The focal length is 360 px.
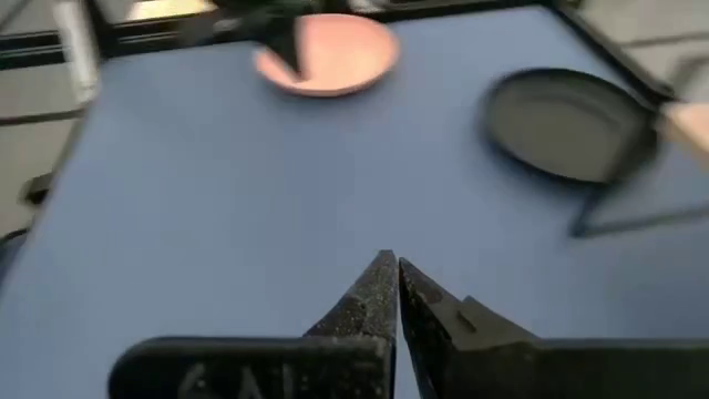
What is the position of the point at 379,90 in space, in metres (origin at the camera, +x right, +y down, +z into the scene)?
(0.031, -0.147, 0.475)

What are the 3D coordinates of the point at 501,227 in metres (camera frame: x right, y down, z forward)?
(0.139, 0.025, 0.345)

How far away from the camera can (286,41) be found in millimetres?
361

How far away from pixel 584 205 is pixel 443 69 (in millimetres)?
259

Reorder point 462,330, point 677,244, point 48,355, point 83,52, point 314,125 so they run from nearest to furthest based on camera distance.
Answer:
point 462,330 < point 48,355 < point 677,244 < point 314,125 < point 83,52

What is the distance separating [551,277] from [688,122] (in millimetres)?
152

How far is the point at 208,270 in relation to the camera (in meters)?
0.32

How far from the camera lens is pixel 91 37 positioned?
1.672 feet

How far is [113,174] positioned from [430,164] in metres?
0.35

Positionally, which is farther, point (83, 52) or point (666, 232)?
point (83, 52)

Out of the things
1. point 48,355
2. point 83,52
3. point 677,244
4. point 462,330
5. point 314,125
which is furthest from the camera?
point 83,52

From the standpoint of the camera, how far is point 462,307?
2.76 inches

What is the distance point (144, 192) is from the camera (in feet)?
1.25

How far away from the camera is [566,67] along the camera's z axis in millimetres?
497

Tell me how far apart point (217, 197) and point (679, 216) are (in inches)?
18.15

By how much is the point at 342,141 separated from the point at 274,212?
11.9 cm

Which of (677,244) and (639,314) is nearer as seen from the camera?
(639,314)

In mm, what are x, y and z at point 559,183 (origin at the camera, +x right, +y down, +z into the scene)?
(213, -19, 375)

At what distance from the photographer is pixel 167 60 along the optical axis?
1.746ft

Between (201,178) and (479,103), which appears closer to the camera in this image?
(201,178)

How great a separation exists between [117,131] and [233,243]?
240mm

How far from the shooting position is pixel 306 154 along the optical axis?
40.8cm

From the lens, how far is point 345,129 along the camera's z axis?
0.43 meters
